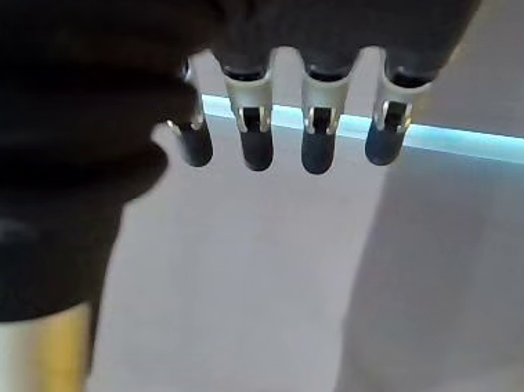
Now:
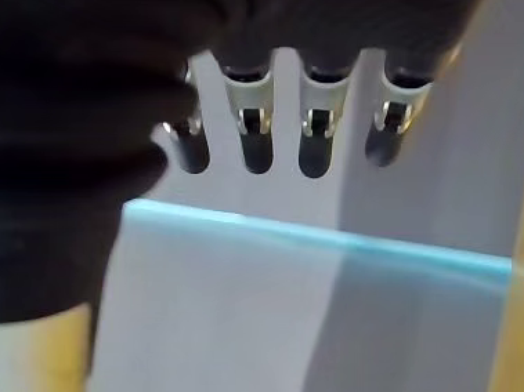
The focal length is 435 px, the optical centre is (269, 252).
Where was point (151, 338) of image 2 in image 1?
[184, 243]
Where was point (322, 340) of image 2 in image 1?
[374, 243]
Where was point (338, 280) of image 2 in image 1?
[394, 173]
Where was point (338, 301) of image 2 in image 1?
[393, 197]
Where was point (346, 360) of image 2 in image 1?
[401, 265]
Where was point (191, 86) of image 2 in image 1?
on the gripper
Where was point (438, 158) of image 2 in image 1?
out of view
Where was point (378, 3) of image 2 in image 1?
on the gripper
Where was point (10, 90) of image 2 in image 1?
on the gripper
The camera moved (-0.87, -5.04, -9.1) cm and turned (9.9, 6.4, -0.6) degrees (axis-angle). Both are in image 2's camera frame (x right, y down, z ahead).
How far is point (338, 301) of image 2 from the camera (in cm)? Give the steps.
In image 1: (393, 197)
Lens distortion: small
With the camera's turn undone = (393, 197) rotated by (-9.9, -6.4, 0.6) degrees = (341, 274)
Shift in y = 274 − 301 = -27 px
Pixels from centre = 274 − 252 = 22 px
Depth = (focal length × move down − pixels from centre × move ahead) / shift = (435 × (-5.04) − 22 × (-9.1)) / (-27) = (-2192.4 − (-200.2)) / (-27) = -1992.2 / (-27) = 73.8 cm
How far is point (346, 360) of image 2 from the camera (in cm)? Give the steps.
In image 1: (401, 265)
Lens distortion: small
With the camera's turn undone = (401, 265) rotated by (-9.9, -6.4, 0.6) degrees = (351, 341)
Shift in y = 341 − 360 = -19 px
Pixels from centre = 341 − 252 = 89 px
Depth = (focal length × move down − pixels from centre × move ahead) / shift = (435 × (-5.04) − 89 × (-9.1)) / (-19) = (-2192.4 − (-809.9)) / (-19) = -1382.5 / (-19) = 72.8 cm
